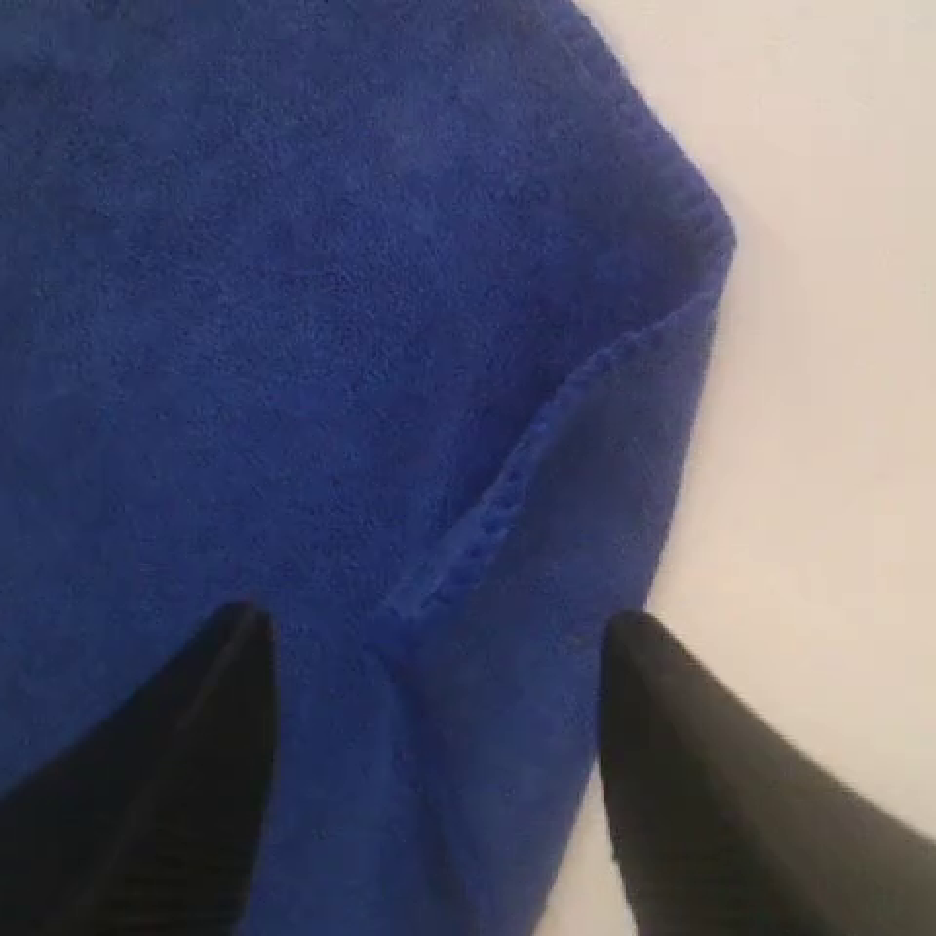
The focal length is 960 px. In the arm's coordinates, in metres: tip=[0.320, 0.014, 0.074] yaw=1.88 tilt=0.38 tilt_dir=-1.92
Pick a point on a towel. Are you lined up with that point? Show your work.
Towel: at (166, 293)
Going straight down, the gripper lands at: (518, 567)
Offset right in the picture ≈ -0.080 m
Offset up in the picture ≈ 0.048 m
Picture right, in the arm's axes = (cos(yaw), sin(yaw)) = (cos(1.88), sin(1.88)) = (-0.304, 0.953)
Picture up, in the arm's axes = (-sin(yaw), cos(yaw)) = (-0.953, -0.304)
Move = offset right · picture right + offset up · picture up = -0.080 · (-0.304, 0.953) + 0.048 · (-0.953, -0.304) = (-0.021, -0.091) m
Target = tip + move = (0.320, 0.014) + (-0.021, -0.091) = (0.299, -0.077) m
Length of the move = √((-0.021)² + (-0.091)²) = 0.093 m
Lined up (within 0.02 m)? 0.093 ≥ 0.02, so no
